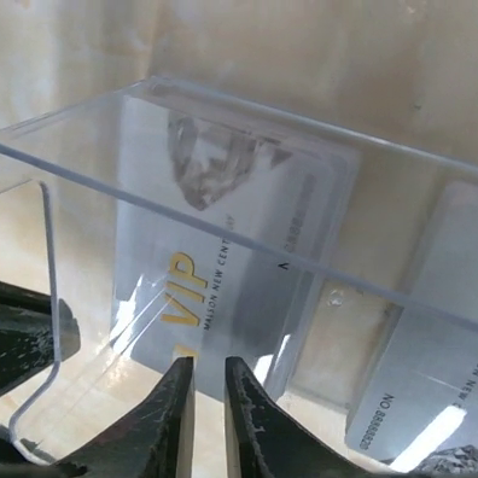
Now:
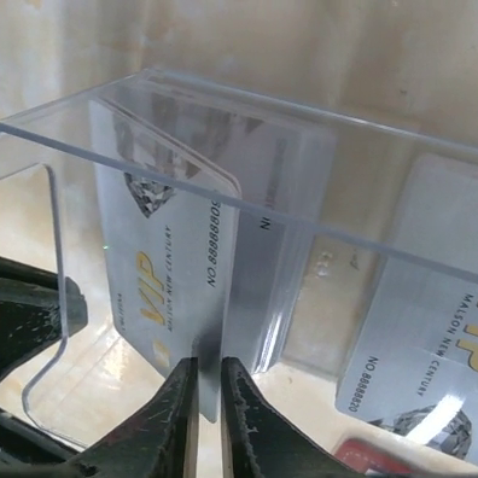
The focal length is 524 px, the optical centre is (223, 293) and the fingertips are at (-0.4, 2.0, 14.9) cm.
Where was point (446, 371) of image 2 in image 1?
[467, 414]
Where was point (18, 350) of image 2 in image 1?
[3, 378]
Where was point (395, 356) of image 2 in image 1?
[412, 395]
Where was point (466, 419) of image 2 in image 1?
out of view
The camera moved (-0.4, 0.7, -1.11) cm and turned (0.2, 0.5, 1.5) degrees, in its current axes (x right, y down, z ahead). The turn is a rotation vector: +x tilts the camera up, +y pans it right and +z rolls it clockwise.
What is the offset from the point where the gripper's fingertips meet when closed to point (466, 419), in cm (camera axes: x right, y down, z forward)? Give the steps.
In image 1: out of view, so can't triangulate
Depth ≈ 15.3 cm
Right of the camera = (x − centre x) × depth / focal length = (466 − 223) × 15.3 / 524 = 7.1 cm
Down from the camera = (y − centre y) × depth / focal length = (419 − 293) × 15.3 / 524 = 3.7 cm
Offset = (right, down, depth) − fingertips = (7.1, 3.7, 15.3) − (-0.4, 2.0, 14.9) = (7.5, 1.7, 0.4) cm
If I closed now, would that point be between the fingertips? no
